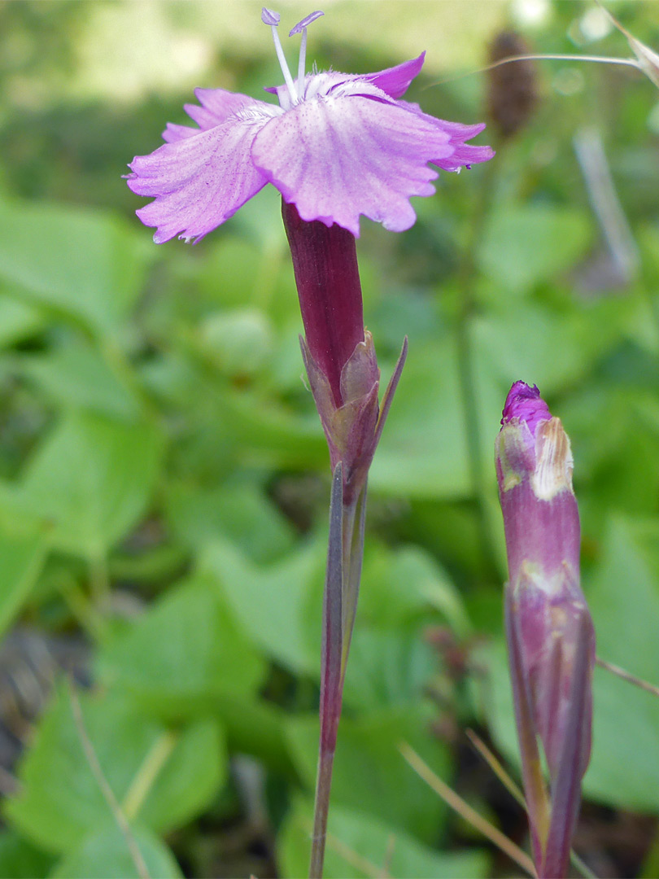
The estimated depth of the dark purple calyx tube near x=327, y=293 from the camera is 9.5 cm.
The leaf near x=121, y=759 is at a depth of 16.6 cm.
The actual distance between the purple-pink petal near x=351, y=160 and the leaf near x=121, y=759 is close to 9.9 cm.
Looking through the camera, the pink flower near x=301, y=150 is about 9.1 cm away.
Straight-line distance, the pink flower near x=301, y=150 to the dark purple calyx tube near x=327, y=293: 1.0 cm.
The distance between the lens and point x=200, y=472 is 23.7 cm.
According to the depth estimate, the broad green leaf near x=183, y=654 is 18.1 cm from the camera.
